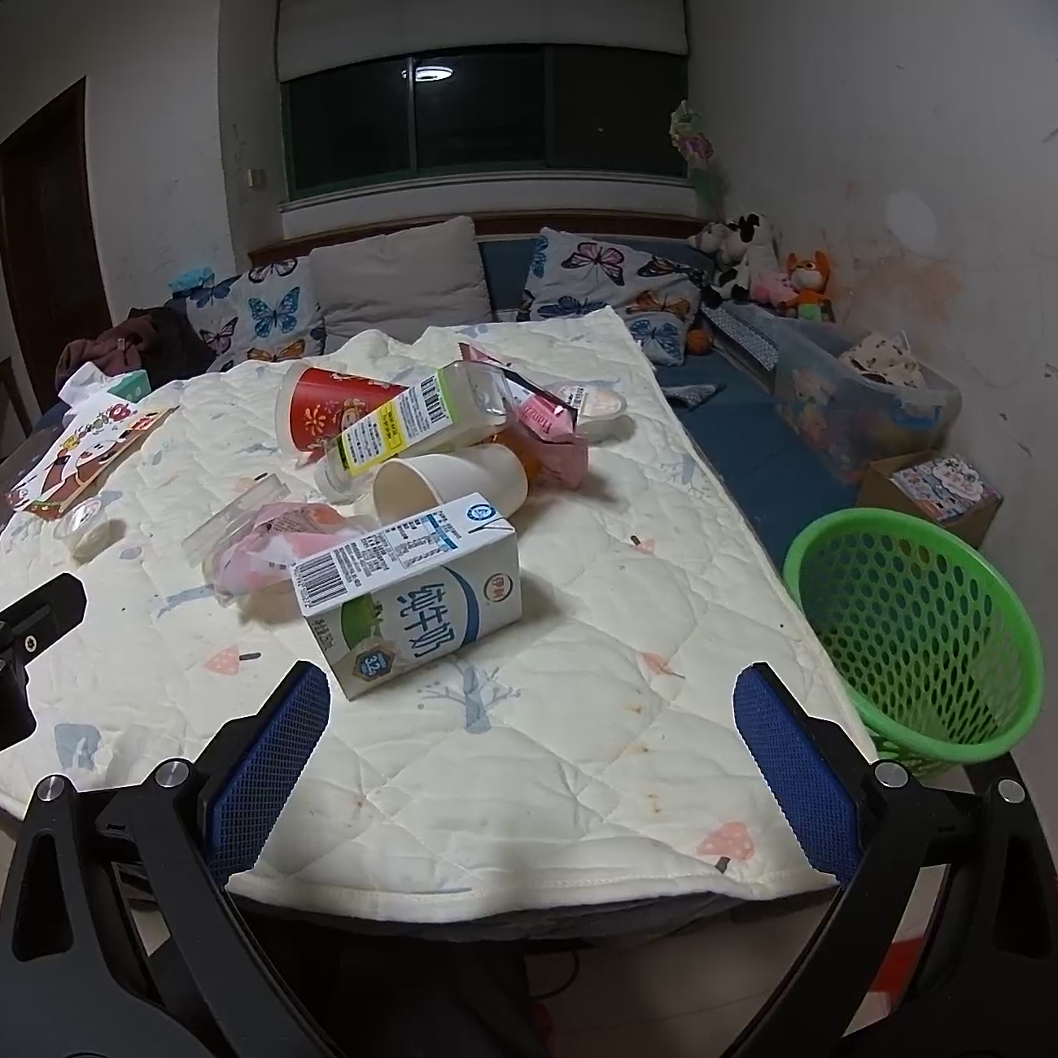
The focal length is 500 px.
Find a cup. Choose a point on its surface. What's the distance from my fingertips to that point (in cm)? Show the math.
Where the fingertips would meet: pixel (535, 664), depth: about 12.9 cm
Cup: pixel (421, 483), depth: about 27.8 cm
Ahead = object depth - fingertip depth = 27.8 - 12.9 = 14.9 cm
Right of the fingertips: about -6.3 cm
Down from the fingertips: about -6.1 cm
Straight-line distance = sqrt(ahead^2 + right^2 + down^2) = sqrt(14.9^2 + (-6.3)^2 + (-6.1)^2) = 17.3 cm
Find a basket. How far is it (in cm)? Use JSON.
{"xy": [932, 640], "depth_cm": 39.9}
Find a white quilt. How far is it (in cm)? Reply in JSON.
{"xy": [566, 762], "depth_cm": 21.2}
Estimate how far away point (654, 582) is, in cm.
30.2
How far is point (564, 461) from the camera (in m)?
0.36
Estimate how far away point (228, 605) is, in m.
0.29
